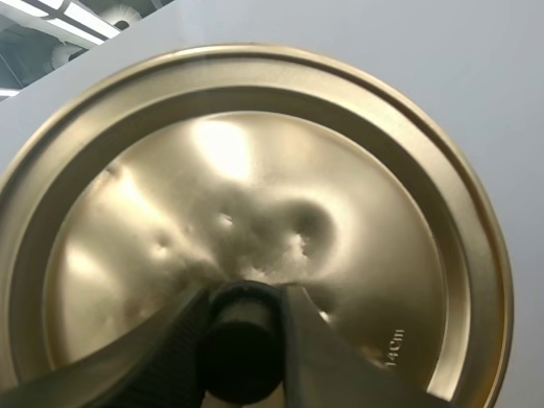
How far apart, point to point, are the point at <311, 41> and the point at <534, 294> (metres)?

About 0.341 m.

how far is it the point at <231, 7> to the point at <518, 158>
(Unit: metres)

About 0.316 m.

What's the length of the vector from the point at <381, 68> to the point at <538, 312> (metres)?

About 0.298 m.

